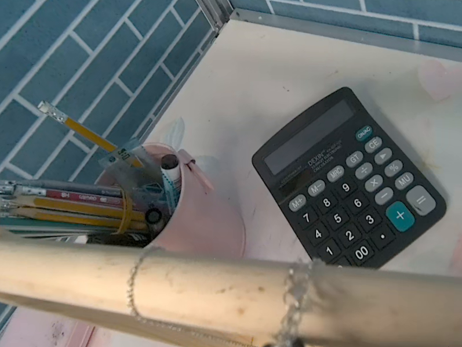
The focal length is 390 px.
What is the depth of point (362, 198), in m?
0.344
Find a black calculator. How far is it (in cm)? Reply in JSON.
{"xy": [359, 203], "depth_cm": 34.3}
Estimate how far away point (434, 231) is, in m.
0.330
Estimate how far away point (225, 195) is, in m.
0.420
